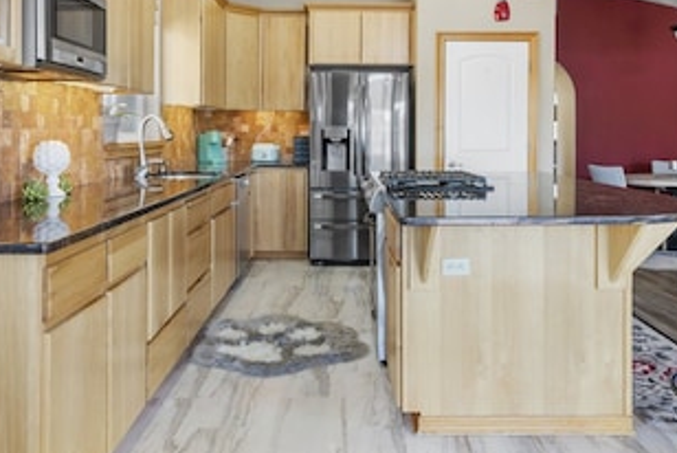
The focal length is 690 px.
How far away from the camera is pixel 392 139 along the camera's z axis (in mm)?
6099

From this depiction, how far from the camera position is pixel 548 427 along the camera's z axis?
2.73m

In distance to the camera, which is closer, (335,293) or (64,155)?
(64,155)

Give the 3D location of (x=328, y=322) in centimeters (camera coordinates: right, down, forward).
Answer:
(-6, 58, 435)

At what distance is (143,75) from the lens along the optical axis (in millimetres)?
3469

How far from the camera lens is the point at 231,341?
395 cm

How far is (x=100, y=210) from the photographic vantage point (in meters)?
2.53

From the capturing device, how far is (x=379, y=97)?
6.06 metres

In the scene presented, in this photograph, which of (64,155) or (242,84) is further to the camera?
(242,84)

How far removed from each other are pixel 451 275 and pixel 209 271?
175cm

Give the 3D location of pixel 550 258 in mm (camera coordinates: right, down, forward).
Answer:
(816, 116, 2660)

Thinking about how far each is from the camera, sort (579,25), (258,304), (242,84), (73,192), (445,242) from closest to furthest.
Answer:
(445,242) < (73,192) < (258,304) < (242,84) < (579,25)

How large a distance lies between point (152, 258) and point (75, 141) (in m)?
1.06

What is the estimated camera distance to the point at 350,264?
6.22 meters

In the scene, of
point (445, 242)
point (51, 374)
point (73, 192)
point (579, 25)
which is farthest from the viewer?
point (579, 25)

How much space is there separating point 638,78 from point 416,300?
7383mm

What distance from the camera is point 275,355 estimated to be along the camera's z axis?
373 cm

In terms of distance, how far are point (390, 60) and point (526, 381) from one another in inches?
161

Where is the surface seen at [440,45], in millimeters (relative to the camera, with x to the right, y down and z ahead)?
(909, -1616, 5991)

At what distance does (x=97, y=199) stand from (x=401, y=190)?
1328 mm

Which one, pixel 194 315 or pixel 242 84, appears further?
pixel 242 84

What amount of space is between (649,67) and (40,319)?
28.7 ft

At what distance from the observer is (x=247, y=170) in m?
5.49
